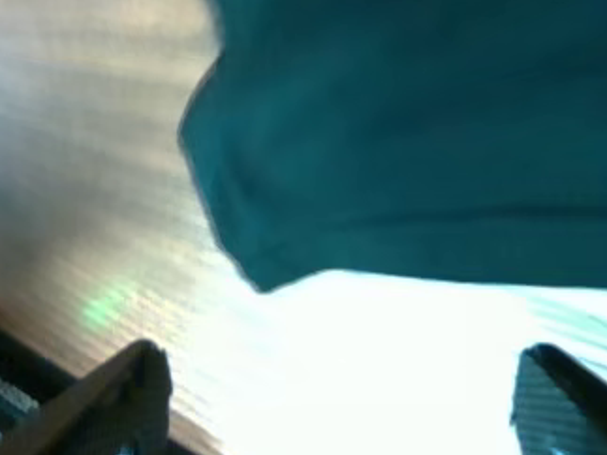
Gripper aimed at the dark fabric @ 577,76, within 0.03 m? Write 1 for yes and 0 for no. 0
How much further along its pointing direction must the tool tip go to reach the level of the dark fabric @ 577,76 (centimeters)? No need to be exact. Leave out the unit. 5
